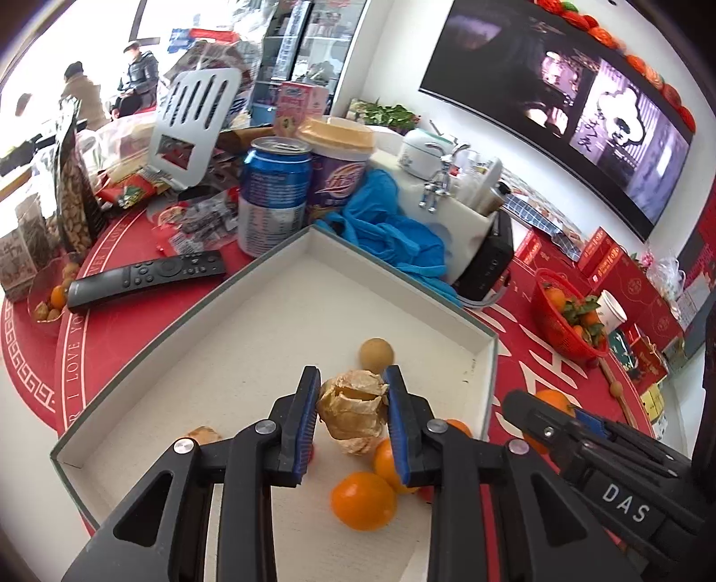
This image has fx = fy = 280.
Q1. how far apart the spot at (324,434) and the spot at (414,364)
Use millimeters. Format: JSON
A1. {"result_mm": 99}

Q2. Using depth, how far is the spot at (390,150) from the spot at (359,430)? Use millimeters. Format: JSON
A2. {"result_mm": 325}

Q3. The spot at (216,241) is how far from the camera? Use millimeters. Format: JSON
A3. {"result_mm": 254}

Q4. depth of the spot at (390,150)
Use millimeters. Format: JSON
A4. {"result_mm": 307}

